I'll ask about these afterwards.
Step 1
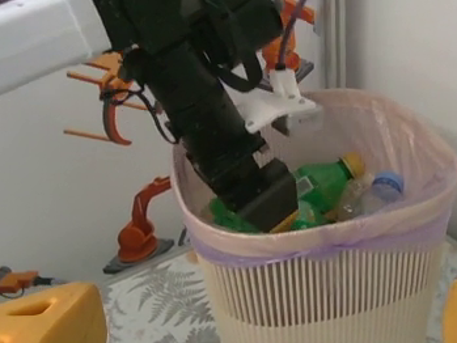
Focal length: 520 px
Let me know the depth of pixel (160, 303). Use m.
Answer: 0.760 m
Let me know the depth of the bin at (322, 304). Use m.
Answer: 0.428 m
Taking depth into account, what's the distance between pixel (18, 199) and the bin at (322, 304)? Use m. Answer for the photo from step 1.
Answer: 0.509 m
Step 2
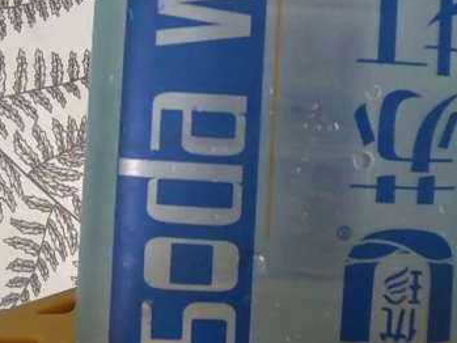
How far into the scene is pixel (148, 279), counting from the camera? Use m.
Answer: 0.062 m
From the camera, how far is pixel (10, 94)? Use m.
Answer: 0.129 m
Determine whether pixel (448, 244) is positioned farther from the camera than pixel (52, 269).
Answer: no
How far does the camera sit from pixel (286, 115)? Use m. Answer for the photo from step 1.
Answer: 0.474 m
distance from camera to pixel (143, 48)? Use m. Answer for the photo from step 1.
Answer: 0.381 m
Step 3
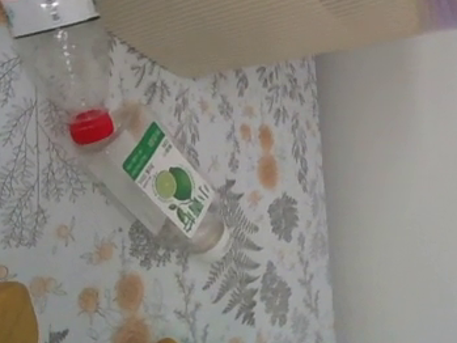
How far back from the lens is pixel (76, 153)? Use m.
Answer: 0.420 m
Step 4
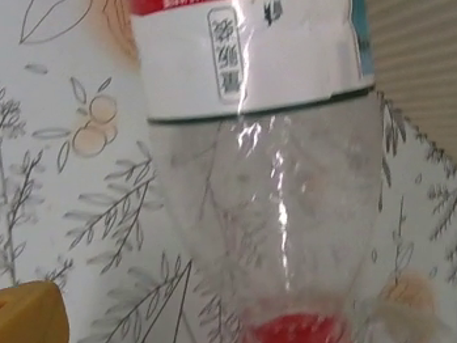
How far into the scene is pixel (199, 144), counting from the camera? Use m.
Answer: 0.119 m
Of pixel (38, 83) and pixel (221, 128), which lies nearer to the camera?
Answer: pixel (221, 128)
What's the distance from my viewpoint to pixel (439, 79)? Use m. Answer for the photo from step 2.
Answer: 0.058 m
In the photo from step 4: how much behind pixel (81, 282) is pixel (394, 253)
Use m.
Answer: 0.039 m
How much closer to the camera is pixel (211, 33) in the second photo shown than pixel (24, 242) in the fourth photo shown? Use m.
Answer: 0.093 m
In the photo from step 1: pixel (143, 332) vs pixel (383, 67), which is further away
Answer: pixel (383, 67)
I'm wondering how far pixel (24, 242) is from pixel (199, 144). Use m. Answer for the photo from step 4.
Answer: 0.066 m
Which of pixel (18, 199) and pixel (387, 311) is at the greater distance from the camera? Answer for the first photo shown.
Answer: pixel (18, 199)
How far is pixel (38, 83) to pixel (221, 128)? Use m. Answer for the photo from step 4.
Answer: 0.067 m
